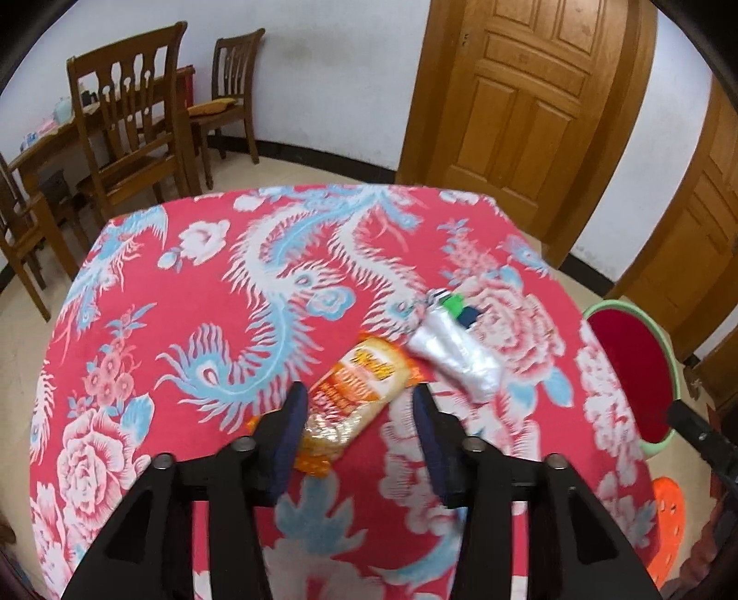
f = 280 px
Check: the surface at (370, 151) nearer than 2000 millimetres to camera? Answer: yes
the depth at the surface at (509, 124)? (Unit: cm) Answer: The camera is separated from the surface at (509, 124) by 105.2 centimetres.
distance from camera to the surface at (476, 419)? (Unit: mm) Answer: In this image, the depth of the surface at (476, 419) is roughly 177 millimetres.
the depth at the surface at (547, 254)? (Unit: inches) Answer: From where the picture was taken, the surface at (547, 254) is about 48.7 inches away.
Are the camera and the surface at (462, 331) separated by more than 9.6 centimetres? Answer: yes
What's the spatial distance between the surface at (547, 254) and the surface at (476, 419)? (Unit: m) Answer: Measured point to point, the surface at (547, 254) and the surface at (476, 419) are 1.438 metres apart.
